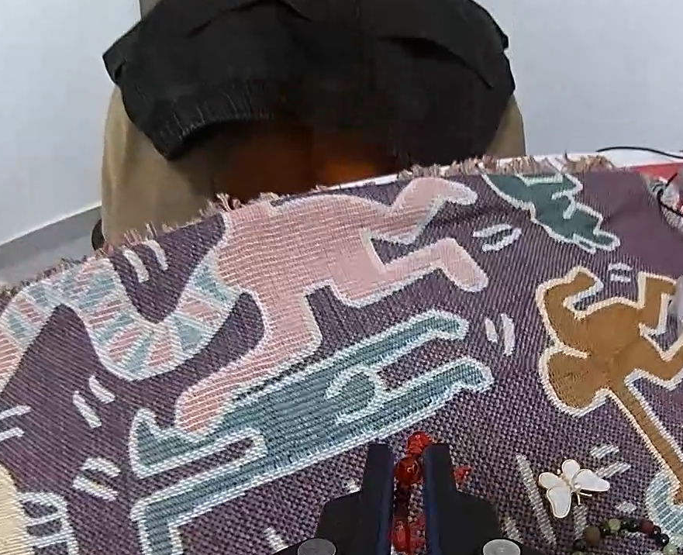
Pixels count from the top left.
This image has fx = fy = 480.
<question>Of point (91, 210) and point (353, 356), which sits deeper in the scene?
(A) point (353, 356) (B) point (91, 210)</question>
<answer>(B)</answer>
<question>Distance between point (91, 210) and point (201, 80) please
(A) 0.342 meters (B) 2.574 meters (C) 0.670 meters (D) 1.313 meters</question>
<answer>(D)</answer>
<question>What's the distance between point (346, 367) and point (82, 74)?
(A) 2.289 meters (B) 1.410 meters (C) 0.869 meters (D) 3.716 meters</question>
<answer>(B)</answer>
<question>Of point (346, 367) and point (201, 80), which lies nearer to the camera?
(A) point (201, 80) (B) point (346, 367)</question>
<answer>(B)</answer>
